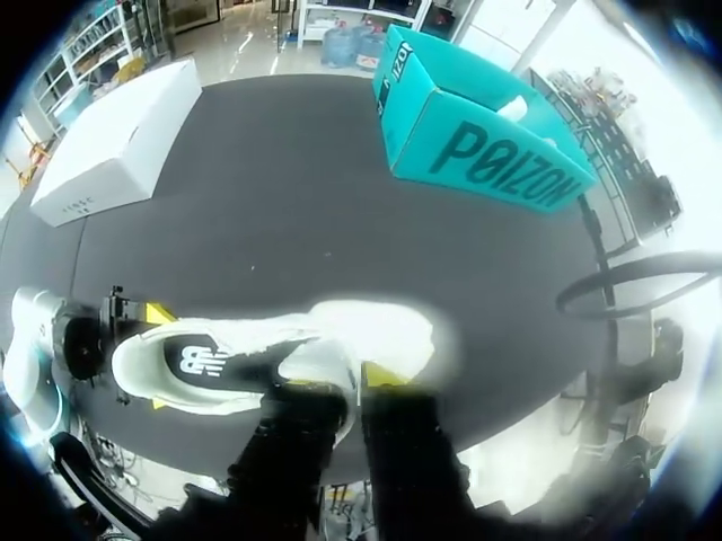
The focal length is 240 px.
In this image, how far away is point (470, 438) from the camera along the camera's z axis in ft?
0.798

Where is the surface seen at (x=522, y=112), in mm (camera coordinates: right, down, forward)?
(249, -236, 221)

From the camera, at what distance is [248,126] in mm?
310

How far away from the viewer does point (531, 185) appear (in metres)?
0.304

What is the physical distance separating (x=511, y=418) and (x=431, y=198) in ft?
1.211

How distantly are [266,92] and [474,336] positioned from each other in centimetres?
54.6

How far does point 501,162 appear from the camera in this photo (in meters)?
0.268

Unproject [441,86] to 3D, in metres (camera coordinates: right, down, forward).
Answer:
(0.199, -0.421, 0.386)

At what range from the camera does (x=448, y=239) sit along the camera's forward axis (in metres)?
0.312

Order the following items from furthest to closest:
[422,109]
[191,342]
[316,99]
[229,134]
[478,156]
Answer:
[316,99]
[229,134]
[478,156]
[422,109]
[191,342]

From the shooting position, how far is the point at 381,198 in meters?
0.310

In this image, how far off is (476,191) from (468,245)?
0.348 feet

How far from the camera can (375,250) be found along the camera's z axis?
288 mm

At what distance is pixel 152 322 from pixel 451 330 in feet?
1.151

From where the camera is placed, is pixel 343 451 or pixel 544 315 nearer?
pixel 343 451

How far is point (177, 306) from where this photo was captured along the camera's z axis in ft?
0.747

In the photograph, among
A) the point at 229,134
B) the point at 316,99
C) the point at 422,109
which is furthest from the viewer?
the point at 316,99

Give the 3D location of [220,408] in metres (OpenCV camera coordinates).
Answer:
(-0.124, 0.126, 0.171)

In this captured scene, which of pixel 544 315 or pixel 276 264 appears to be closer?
pixel 276 264

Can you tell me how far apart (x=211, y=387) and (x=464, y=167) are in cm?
41.1

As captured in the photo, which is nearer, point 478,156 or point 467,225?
point 478,156

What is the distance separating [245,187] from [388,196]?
19.5 centimetres

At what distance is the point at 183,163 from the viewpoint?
274 mm
